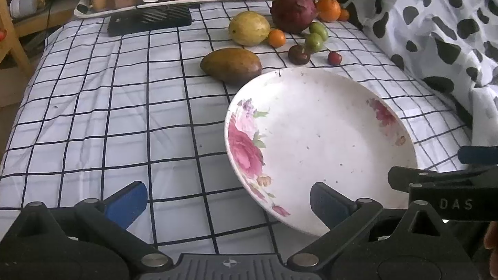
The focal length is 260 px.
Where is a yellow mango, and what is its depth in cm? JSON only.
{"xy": [249, 28], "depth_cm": 33.9}
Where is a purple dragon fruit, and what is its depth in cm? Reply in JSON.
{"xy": [293, 10], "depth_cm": 37.2}
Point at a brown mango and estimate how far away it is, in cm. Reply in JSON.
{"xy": [231, 65], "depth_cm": 29.3}
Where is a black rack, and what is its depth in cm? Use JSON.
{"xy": [150, 19], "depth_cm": 40.0}
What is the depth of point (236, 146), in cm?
22.8
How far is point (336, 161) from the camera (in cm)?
24.0
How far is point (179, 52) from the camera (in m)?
0.353
